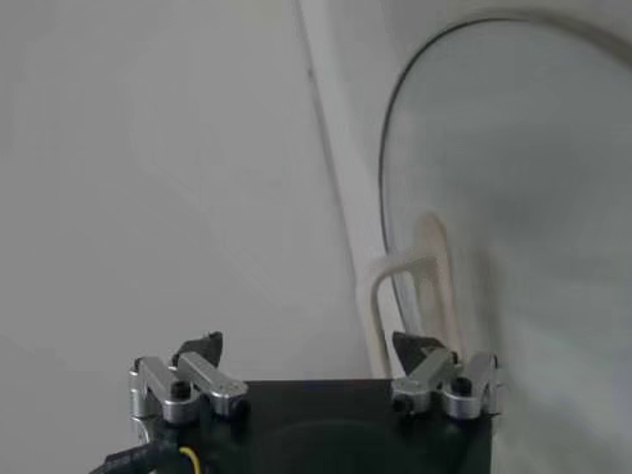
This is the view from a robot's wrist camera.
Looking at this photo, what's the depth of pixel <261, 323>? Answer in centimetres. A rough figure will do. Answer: Close to 53 cm.
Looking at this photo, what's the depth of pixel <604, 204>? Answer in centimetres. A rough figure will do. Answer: Close to 15 cm.
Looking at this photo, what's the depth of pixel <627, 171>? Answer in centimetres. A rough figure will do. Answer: Close to 14 cm.
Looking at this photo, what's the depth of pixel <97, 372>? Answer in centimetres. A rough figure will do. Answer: Close to 49 cm.
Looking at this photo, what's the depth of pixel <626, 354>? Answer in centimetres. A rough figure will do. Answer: Close to 16 cm.
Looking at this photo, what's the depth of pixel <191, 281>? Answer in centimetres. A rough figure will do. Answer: Close to 50 cm.
